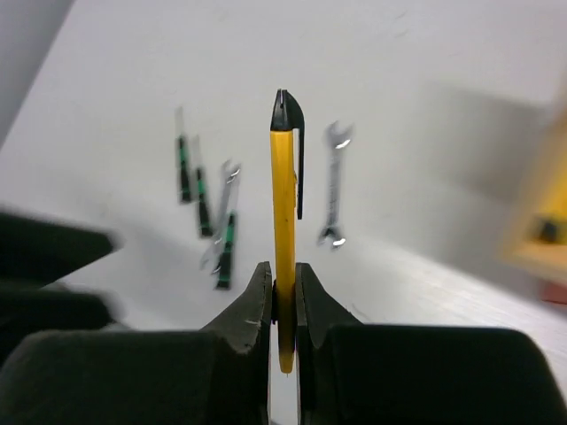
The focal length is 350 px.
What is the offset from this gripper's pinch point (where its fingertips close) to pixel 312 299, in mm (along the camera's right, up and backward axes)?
(9, -1, 49)

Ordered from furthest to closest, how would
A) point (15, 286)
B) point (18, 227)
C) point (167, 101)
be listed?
1. point (167, 101)
2. point (18, 227)
3. point (15, 286)

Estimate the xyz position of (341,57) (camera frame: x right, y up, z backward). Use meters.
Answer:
(0.070, 0.205, -0.450)

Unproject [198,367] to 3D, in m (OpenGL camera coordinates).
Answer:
(-0.008, -0.014, -0.032)

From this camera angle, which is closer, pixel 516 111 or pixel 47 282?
pixel 47 282

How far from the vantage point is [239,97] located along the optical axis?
1.574 feet

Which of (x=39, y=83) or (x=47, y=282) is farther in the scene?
(x=39, y=83)

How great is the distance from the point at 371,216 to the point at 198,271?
23.0 centimetres

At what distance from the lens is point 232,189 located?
457 millimetres

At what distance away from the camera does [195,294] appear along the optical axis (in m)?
0.447

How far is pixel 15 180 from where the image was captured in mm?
569

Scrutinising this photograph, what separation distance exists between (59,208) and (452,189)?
55.4cm

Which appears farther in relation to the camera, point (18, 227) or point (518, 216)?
point (518, 216)

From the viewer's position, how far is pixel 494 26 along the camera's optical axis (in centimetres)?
40.5

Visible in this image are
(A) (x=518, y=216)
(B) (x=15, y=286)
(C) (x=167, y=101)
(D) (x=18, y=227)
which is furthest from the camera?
(C) (x=167, y=101)

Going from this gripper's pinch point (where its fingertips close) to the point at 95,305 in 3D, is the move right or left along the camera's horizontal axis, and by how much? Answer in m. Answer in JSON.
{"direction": "left", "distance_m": 0.077}

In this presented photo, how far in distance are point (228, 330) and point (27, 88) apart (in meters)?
0.756

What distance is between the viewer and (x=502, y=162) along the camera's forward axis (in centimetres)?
37.6

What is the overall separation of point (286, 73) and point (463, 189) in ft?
0.880

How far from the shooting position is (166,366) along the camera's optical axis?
0.032m

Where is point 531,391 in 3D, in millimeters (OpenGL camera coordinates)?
(21, -16, -30)

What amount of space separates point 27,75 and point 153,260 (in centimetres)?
50.2

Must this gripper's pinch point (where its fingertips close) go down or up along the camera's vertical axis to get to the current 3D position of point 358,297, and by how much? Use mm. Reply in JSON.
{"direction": "down", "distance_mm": 70}

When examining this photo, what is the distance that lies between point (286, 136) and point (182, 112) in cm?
44.9

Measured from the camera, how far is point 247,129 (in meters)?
0.467

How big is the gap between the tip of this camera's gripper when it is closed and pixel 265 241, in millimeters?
286

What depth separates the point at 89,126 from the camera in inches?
21.46
